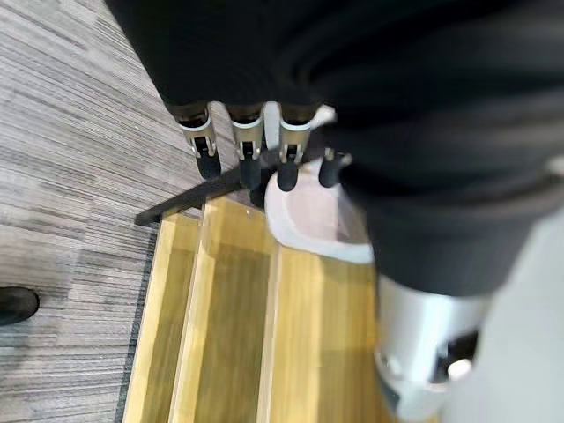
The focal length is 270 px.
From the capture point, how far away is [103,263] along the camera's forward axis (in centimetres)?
55.8

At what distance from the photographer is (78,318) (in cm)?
52.3

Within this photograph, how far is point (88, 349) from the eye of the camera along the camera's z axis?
52.7 cm

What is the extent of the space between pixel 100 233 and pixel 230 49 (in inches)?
24.67

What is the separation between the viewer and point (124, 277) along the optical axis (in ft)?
1.907

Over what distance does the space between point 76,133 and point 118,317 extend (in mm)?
389

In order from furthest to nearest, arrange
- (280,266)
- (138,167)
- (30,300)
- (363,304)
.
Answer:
(138,167) → (30,300) → (363,304) → (280,266)

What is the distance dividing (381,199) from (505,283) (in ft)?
0.146

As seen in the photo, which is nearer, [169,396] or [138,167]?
[169,396]

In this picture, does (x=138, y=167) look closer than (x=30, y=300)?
No

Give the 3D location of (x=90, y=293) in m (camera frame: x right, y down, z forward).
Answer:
(-0.393, 0.130, 0.538)

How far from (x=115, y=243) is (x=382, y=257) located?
63.8cm

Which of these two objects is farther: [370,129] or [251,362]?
[251,362]

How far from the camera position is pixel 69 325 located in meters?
0.512

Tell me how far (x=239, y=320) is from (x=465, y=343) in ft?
1.273

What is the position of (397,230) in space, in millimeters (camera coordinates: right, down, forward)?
(26, 1, 64)

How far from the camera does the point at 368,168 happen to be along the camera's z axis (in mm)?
69

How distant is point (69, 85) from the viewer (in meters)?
0.557

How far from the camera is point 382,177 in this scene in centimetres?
6.7

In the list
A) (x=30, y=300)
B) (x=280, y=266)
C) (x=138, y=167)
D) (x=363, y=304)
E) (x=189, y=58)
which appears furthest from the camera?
(x=138, y=167)

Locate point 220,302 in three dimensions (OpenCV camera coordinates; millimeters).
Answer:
(-106, 116, 423)

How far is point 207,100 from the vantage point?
0.273ft
